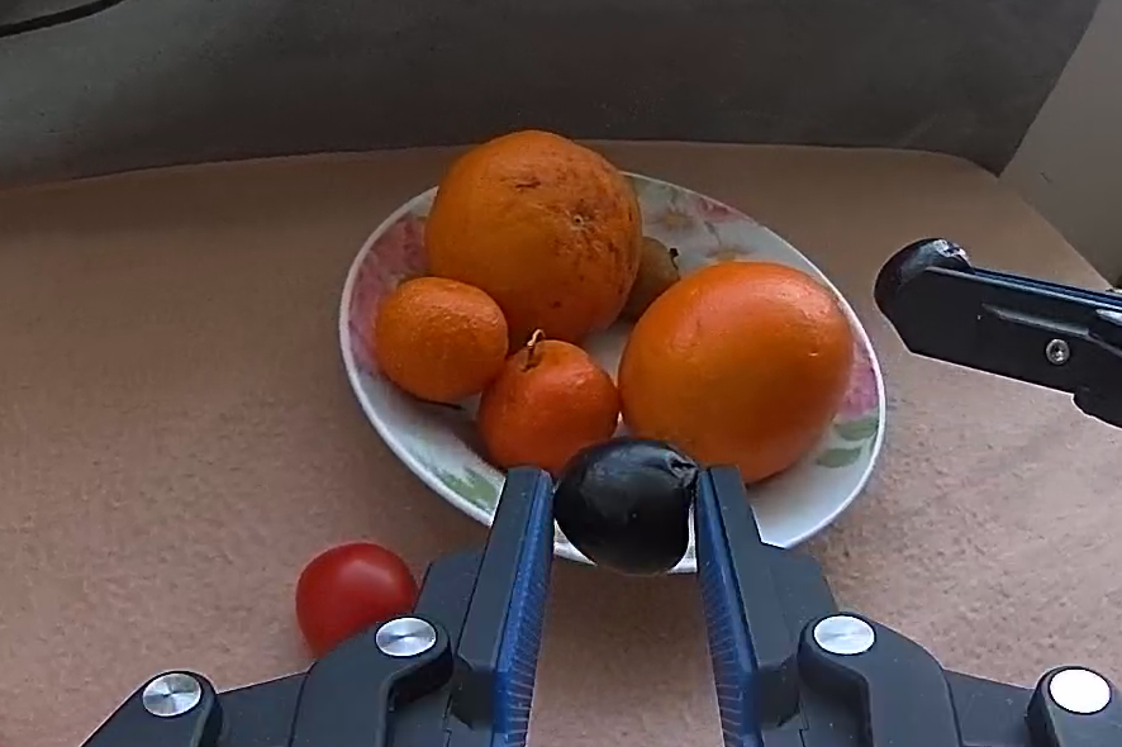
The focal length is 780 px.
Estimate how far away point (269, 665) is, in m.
0.164
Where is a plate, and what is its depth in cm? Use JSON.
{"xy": [825, 499], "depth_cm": 21.6}
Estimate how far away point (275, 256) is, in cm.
27.1
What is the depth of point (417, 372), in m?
0.204
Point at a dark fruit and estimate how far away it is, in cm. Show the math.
Pixel: (624, 505)
Edge pixels: (615, 569), (632, 440)
Apparent span = √((632 − 615)² + (569 − 440)²) = 130 px
Actual span ≈ 2.1 cm
Depth = focal length × actual span / apparent span = 780 × 2.1 / 130 = 12.6 cm
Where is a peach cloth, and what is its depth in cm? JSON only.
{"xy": [8, 436], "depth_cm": 18.1}
